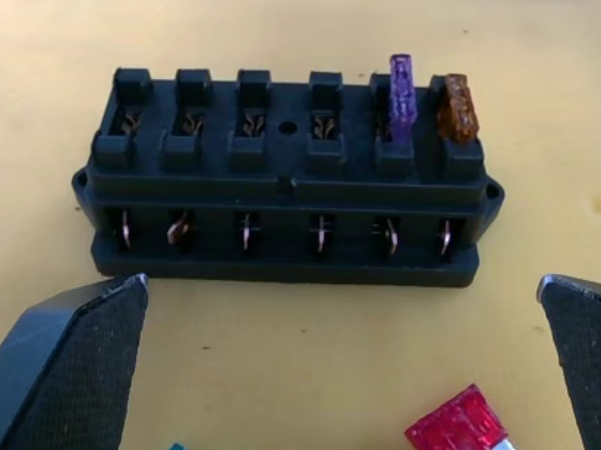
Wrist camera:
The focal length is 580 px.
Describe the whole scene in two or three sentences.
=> A black fuse box with six slots rests on a pale tan surface, with a purple fuse and an amber-brown fuse in its two rightmost slots and the other four empty. A translucent red fuse lies near the bottom edge, and a bit of something teal shows at the bottom left. Dark gripper fingers reach in from the lower left and right.
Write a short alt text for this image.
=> A black fuse box with two colored fuses in it, seen between gripper fingers.
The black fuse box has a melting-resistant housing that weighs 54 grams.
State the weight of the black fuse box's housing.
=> The housing weighs 54 grams.
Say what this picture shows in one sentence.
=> A black six-slot fuse box holding a purple fuse and an amber-brown fuse sits on a pale tan surface, with a red fuse lying nearby and gripper fingers at the lower edges.
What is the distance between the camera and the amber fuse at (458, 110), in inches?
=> 5.4
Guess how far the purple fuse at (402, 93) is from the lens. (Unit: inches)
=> 5.4
